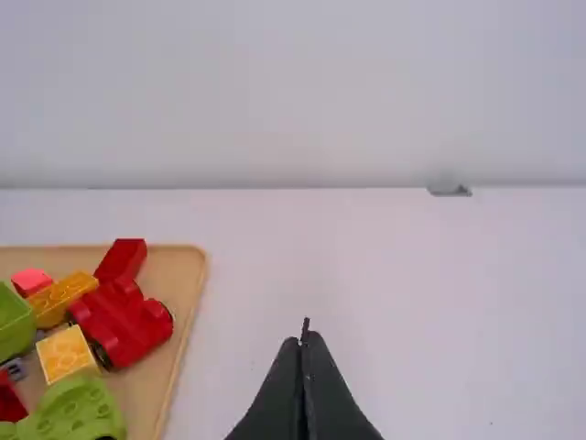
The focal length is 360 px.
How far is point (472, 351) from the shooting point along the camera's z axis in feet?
1.035

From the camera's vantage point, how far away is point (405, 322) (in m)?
0.342

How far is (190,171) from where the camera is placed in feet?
1.892

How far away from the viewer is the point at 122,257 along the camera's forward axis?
1.249ft

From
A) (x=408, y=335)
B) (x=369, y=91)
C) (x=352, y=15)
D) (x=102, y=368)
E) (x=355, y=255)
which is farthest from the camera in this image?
(x=369, y=91)

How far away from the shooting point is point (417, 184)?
60.1 cm

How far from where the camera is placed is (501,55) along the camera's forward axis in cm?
49.5

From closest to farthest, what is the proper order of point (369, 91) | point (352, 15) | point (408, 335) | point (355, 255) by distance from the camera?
point (408, 335) → point (355, 255) → point (352, 15) → point (369, 91)

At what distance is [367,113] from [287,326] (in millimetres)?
347

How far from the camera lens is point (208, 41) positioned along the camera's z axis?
1.563 feet

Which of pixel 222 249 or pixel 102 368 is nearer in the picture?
pixel 102 368

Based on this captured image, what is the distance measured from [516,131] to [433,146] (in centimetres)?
13.1

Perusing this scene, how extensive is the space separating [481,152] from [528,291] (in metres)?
0.275

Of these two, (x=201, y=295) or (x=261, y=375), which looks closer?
(x=261, y=375)

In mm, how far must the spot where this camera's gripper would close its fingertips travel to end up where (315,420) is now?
38

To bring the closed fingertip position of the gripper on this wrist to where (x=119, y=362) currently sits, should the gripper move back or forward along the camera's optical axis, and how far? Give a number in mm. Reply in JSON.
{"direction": "forward", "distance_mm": 187}

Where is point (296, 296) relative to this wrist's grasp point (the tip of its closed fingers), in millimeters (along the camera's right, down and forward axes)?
(-5, 41, 275)

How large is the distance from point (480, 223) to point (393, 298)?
0.208 meters

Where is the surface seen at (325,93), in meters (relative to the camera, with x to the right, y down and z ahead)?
(0.036, -0.188, 0.518)

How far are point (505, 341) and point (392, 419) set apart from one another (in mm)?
139

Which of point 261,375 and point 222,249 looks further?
point 222,249

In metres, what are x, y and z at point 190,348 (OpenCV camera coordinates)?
(-0.097, 0.111, 0.315)

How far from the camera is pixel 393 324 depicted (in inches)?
13.42

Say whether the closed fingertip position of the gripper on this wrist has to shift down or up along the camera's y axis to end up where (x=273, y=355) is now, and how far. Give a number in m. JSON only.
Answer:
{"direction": "down", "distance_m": 0.080}

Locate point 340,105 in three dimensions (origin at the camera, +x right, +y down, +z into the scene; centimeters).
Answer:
(5.8, -17.4, 52.7)

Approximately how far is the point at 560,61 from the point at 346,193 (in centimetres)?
35.4

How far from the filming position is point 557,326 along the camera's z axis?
338 millimetres
